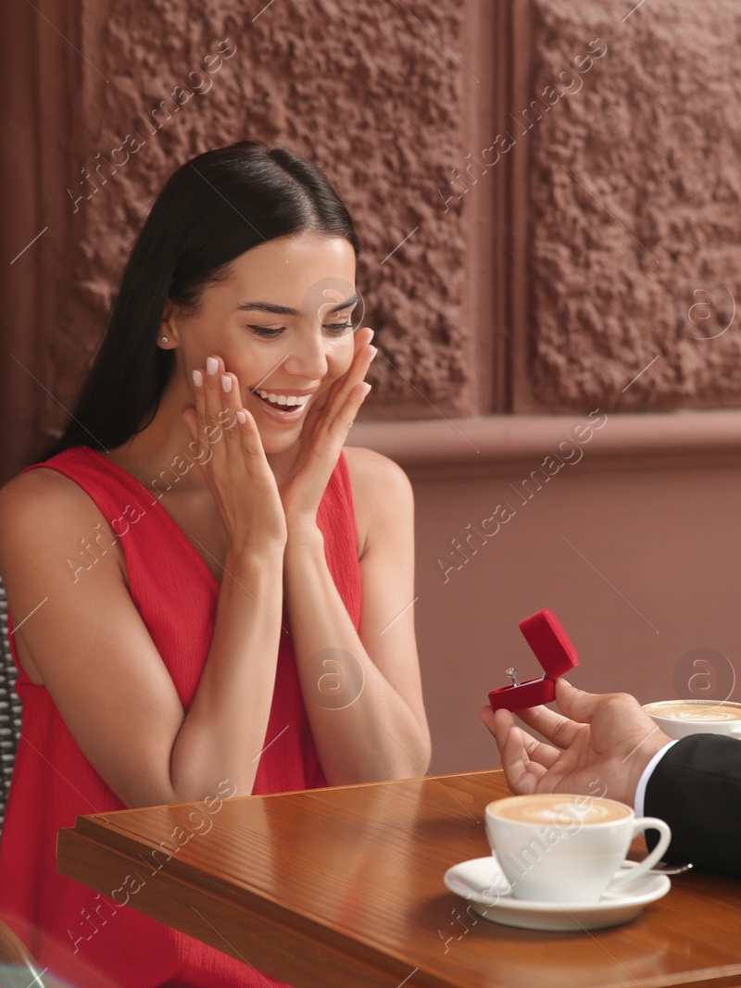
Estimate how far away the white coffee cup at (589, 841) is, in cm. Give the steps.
Edges: (487, 837), (671, 837)
Physical span ≈ 13.0 cm
Span in the image = 671 - 487 = 184 px
Focal length ≈ 3820 px
Depth = focal length * physical span / span in the image = 3820 * 13.0 / 184 = 269.9 cm
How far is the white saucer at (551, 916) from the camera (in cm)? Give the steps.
Edges: (445, 873), (668, 892)
Physical span ≈ 15.9 cm
Span in the image = sqrt((668 - 445)^2 + (892 - 873)^2) = 224 px
Depth = focal length * physical span / span in the image = 3820 * 15.9 / 224 = 271.2 cm
